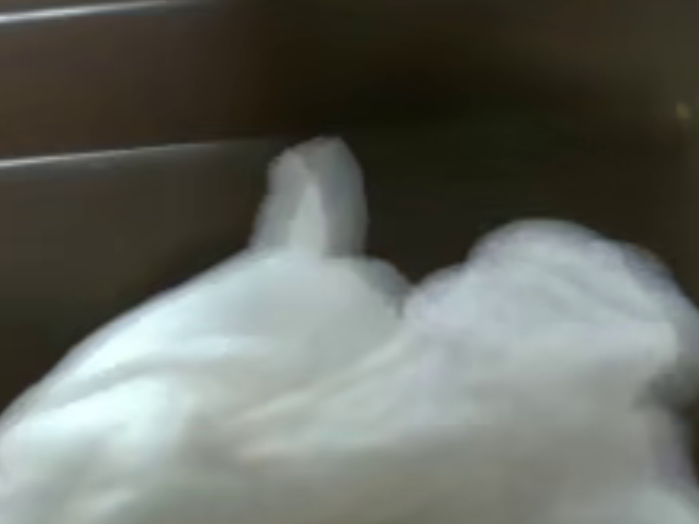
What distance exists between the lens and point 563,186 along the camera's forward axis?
125mm

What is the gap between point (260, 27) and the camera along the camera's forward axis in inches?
4.83

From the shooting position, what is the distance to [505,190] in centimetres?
12.4

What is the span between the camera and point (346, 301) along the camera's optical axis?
11.8cm

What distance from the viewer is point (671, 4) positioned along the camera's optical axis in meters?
0.13

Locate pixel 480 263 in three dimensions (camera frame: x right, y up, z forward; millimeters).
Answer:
(14, -1, 122)

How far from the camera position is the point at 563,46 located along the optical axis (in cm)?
12.8

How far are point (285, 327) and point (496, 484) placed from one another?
29 millimetres

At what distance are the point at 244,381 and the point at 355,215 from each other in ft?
0.08

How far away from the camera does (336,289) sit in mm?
118

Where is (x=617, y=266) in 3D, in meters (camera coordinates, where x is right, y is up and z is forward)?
(0.029, -0.001, 0.122)

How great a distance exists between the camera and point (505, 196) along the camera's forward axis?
12.4 centimetres

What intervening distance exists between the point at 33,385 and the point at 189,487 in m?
0.02

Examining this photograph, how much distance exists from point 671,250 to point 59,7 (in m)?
0.07

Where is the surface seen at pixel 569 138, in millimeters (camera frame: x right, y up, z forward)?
(24, 14, 126)

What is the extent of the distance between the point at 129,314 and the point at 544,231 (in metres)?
0.05

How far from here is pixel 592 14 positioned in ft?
0.42

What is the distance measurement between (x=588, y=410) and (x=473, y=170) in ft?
0.10
